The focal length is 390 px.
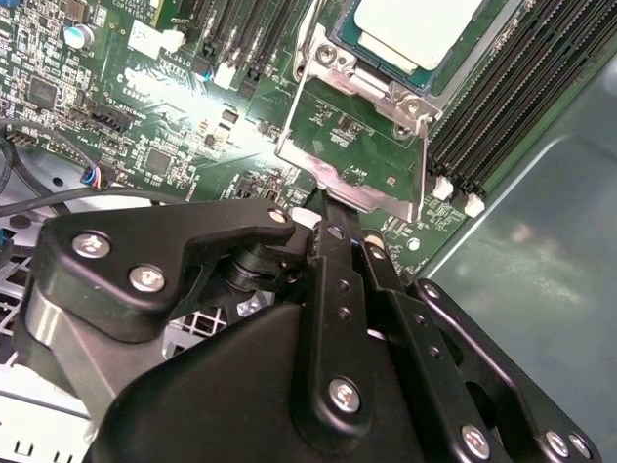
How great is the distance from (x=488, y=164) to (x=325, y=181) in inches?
3.75

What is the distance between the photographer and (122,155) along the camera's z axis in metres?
0.20

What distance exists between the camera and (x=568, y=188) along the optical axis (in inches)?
6.66

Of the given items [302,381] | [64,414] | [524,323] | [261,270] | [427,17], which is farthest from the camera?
[524,323]

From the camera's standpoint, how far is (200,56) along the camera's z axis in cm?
15.4

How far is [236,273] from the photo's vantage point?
107 millimetres

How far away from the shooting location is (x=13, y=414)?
0.581ft

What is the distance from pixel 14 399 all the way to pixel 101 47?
0.16 metres

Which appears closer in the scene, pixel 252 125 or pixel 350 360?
pixel 350 360

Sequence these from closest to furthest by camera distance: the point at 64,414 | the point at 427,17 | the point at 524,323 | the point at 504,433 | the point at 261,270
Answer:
the point at 504,433 → the point at 261,270 → the point at 427,17 → the point at 64,414 → the point at 524,323

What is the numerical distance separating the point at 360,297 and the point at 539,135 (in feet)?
0.51

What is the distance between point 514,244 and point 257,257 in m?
0.15

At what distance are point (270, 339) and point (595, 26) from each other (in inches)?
7.54

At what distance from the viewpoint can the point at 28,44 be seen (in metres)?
0.17

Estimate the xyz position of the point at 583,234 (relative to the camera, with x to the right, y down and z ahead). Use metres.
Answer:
(0.129, 0.002, 0.182)

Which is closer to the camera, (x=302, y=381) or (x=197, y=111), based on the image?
(x=302, y=381)

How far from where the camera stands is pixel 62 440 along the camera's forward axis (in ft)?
0.62

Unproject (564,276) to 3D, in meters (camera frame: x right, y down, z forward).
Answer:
(0.145, 0.026, 0.219)

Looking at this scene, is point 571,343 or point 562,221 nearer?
point 562,221

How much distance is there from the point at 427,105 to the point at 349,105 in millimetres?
36

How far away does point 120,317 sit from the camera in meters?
0.07

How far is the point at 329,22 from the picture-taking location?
16.2 centimetres

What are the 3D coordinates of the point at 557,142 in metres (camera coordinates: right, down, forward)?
(0.119, -0.043, 0.185)
